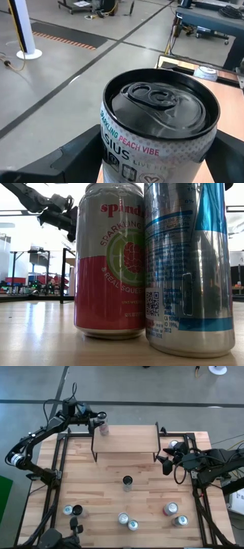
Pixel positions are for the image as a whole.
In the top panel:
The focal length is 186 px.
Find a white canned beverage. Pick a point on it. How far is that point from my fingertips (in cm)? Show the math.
Where the fingertips would meet: at (153, 133), depth ~ 11.0 cm
White canned beverage: at (158, 133), depth ~ 7.7 cm
Ahead = object depth - fingertip depth = 7.7 - 11.0 = -3.3 cm
Right of the fingertips ~ -0.1 cm
Down from the fingertips ~ -0.6 cm
Straight-line distance = sqrt(ahead**2 + right**2 + down**2) = sqrt((-3.3)**2 + (-0.1)**2 + (-0.6)**2) = 3.4 cm
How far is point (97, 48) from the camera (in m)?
2.83
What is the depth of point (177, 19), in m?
1.10
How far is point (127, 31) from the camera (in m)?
3.51
